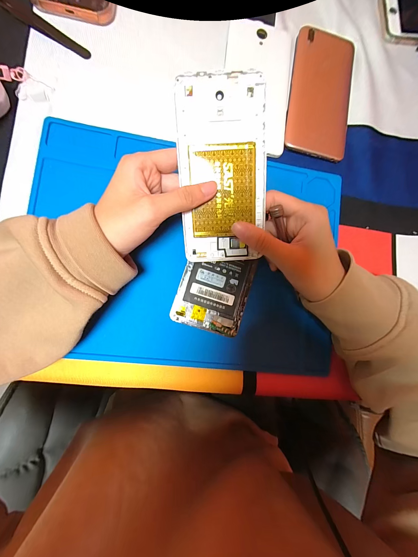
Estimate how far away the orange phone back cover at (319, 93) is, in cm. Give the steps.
Edges: (326, 31), (313, 156)
Actual size: about 14.7 cm
Size in pixels = sqrt((326 - 313)^2 + (156 - 31)^2) = 126 px
Focal length: about 230 px
Distance from the camera = focal length * actual size / size in pixels = 230 * 14.7 / 126 = 26.8 cm
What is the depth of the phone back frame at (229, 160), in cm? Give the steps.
Edges: (219, 70), (221, 261)
Actual size: about 16.0 cm
Size in pixels = sqrt((221 - 219)^2 + (261 - 70)^2) = 191 px
Distance from the camera = focal length * actual size / size in pixels = 230 * 16.0 / 191 = 19.3 cm
